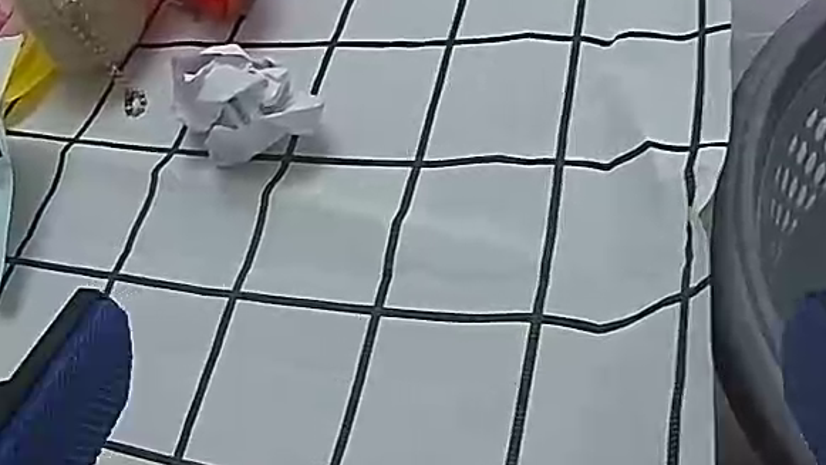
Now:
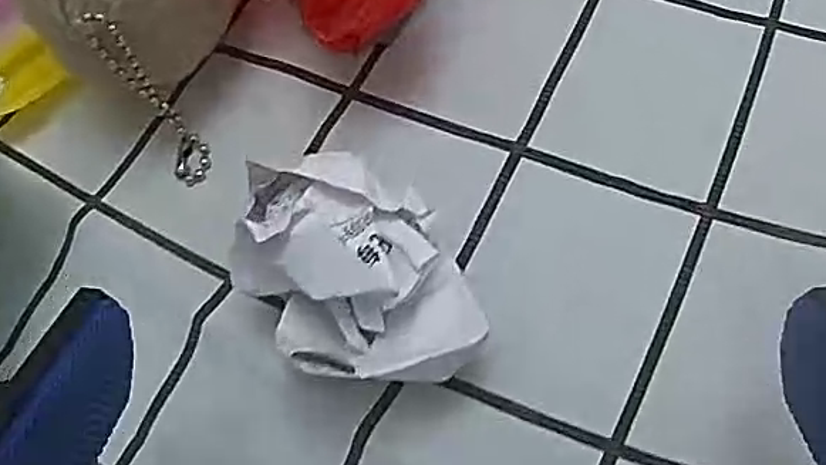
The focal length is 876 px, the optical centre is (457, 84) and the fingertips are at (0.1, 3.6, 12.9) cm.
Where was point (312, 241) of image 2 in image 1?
[219, 75]
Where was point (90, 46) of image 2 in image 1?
[68, 25]
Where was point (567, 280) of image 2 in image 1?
[374, 95]
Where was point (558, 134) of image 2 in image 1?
[354, 31]
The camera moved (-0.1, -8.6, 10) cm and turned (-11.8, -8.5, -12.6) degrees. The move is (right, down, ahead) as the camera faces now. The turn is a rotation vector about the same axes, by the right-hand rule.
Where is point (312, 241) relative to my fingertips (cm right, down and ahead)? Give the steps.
Same point in image 1: (219, 75)
Lens distortion: small
With the camera's turn undone = (219, 75) rotated by (11.8, 8.5, 12.6) degrees = (376, -143)
Parallax in y = -143 - 241 = -384 px
Pixels from centre = -143 - 84 = -227 px
Depth = (focal length * move down - pixels from centre * move ahead) / parallax = (876 * (-8.6) - (-227) * 10) / (-384) = (-7533.6 - (-2270)) / (-384) = -5263.6 / (-384) = 13.7 cm
Right of the camera = (x - centre x) * depth / focal length = (312 - 457) * 13.7 / 876 = -2.3 cm
Down from the camera = (y - centre y) * depth / focal length = (241 - 84) * 13.7 / 876 = 2.5 cm
From the fingertips = (right, down, depth) - fingertips = (-2.3, 2.5, 13.7) - (0.1, 3.6, 12.9) = (-2.4, -1.1, 0.8) cm
Between the fingers? maybe
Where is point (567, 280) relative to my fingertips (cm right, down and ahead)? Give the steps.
Same point in image 1: (374, 95)
Lens distortion: small
With the camera's turn undone = (374, 95) rotated by (11.8, 8.5, 12.6) degrees = (523, -91)
Parallax in y = -91 - 280 = -371 px
Pixels from centre = -91 - 84 = -175 px
Depth = (focal length * move down - pixels from centre * move ahead) / parallax = (876 * (-8.6) - (-175) * 10) / (-371) = (-7533.6 - (-1750)) / (-371) = -5783.6 / (-371) = 15.6 cm
Right of the camera = (x - centre x) * depth / focal length = (567 - 457) * 15.6 / 876 = 2.0 cm
Down from the camera = (y - centre y) * depth / focal length = (280 - 84) * 15.6 / 876 = 3.5 cm
From the fingertips = (right, down, depth) - fingertips = (2.0, 3.5, 15.6) - (0.1, 3.6, 12.9) = (1.9, -0.1, 2.7) cm
Between the fingers? no
